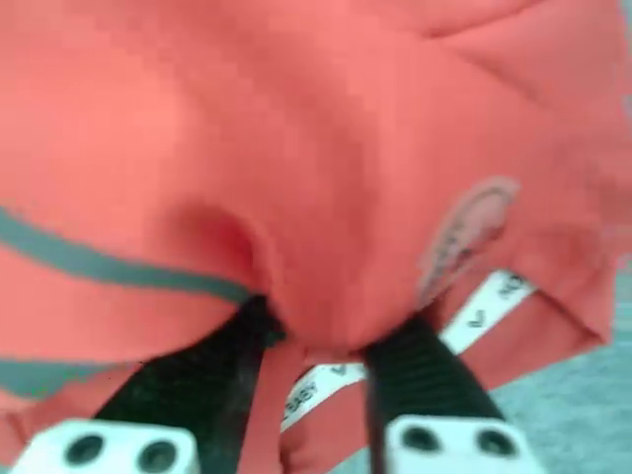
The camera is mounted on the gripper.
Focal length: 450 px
What's the camera's distance to the red shirt near (296, 149)? [mm] A rough figure will do.
=> 100 millimetres
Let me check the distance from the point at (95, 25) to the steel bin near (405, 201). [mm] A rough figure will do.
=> I can't find the steel bin in this picture.
Give the depth of the point at (223, 339) relative to the camera. [mm] A rough figure will do.
=> 103 millimetres
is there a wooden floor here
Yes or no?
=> no
Give the 3D distance separating the point at (160, 177) and the point at (139, 128). [mm] A rough figure will do.
=> 11 millimetres
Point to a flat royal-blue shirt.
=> I don't see the flat royal-blue shirt anywhere in the frame.
